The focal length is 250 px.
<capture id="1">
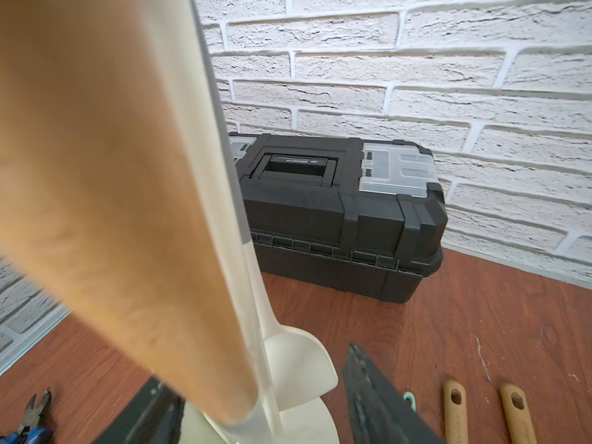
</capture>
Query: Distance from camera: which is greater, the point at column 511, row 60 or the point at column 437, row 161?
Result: The point at column 437, row 161
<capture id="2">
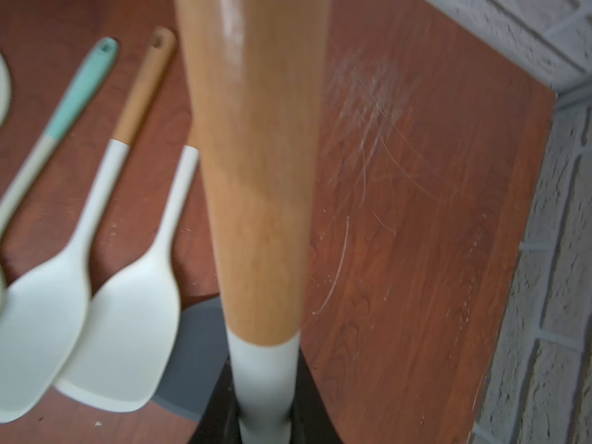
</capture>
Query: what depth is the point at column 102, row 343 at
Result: Approximately 8.2 inches
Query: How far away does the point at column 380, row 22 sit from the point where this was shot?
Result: Approximately 13.6 inches
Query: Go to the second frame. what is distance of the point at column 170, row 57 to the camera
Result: Approximately 9.7 inches
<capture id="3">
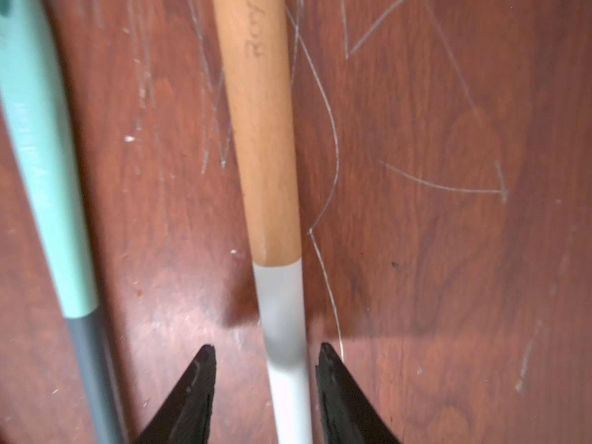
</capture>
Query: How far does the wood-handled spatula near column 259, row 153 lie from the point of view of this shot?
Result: Approximately 2.9 inches
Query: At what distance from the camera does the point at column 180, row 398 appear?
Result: Approximately 2.6 inches
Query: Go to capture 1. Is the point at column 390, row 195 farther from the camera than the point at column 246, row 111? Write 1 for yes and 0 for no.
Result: 0
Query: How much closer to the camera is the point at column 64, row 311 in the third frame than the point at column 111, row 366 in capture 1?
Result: 10.2 inches
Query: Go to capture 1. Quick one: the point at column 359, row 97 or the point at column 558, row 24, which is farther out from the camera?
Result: The point at column 359, row 97
